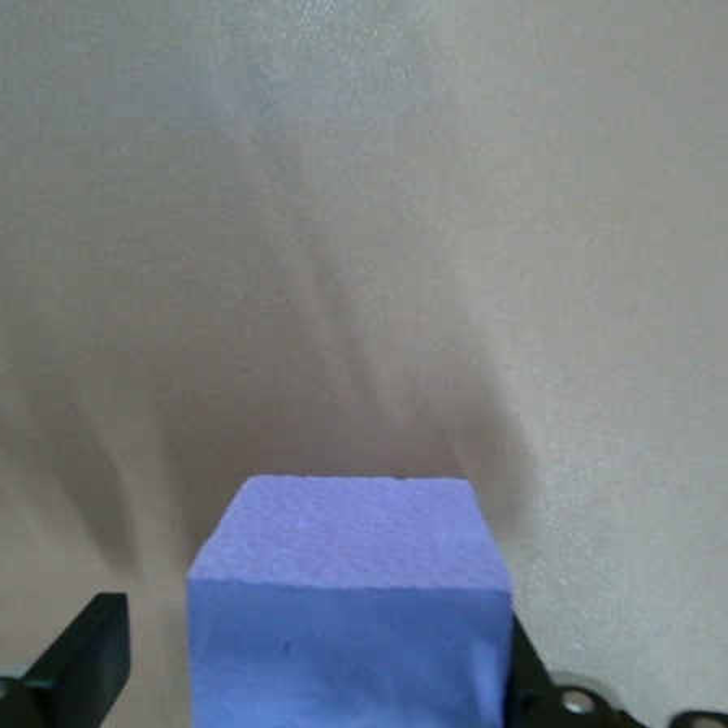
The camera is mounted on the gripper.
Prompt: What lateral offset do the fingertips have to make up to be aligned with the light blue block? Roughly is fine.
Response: Right: 1 centimeter

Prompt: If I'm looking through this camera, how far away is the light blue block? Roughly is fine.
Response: About 11 centimeters

